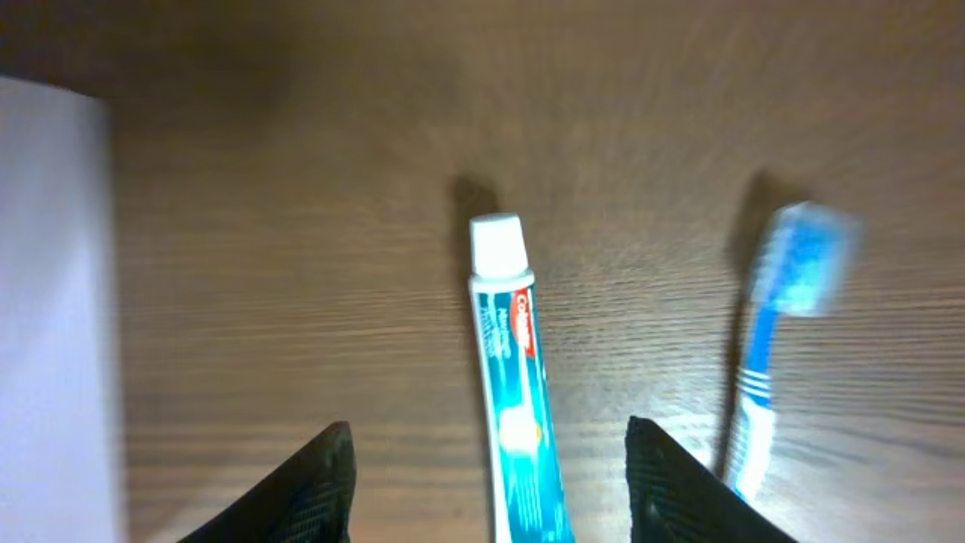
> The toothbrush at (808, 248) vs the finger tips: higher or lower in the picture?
higher
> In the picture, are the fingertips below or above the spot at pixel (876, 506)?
above
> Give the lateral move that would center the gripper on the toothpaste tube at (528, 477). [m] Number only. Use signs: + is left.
-0.018
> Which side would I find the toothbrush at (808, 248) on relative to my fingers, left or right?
right
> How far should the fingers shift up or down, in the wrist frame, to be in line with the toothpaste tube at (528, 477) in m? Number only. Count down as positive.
0.073
